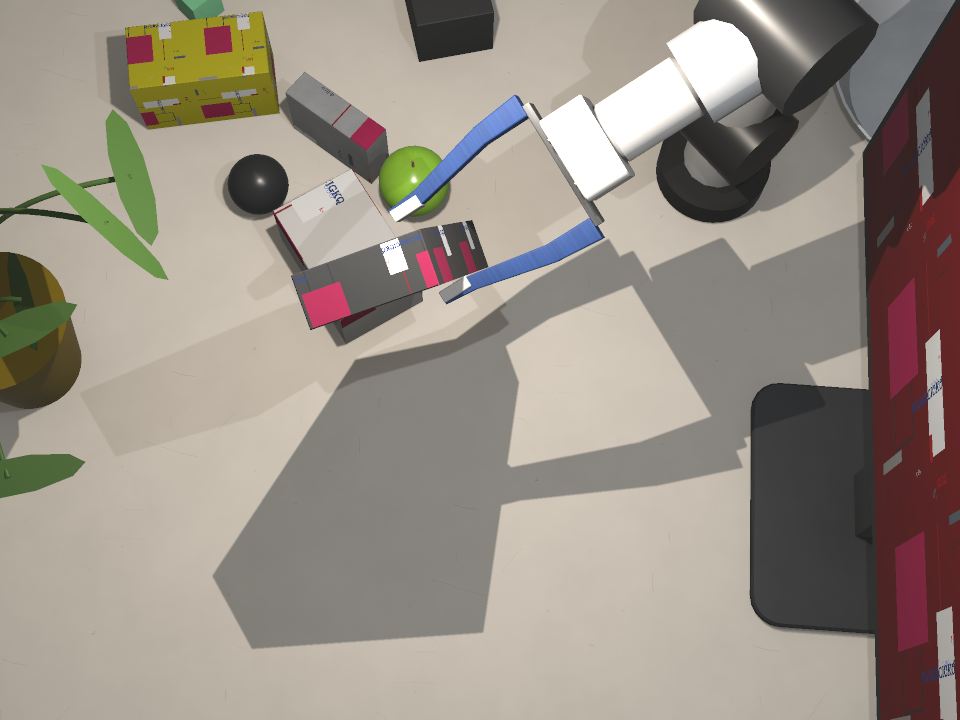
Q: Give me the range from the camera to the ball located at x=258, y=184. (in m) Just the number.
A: 1.203
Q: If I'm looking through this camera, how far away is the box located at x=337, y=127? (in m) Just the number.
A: 1.205
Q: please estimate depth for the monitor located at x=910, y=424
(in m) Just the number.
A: 0.987
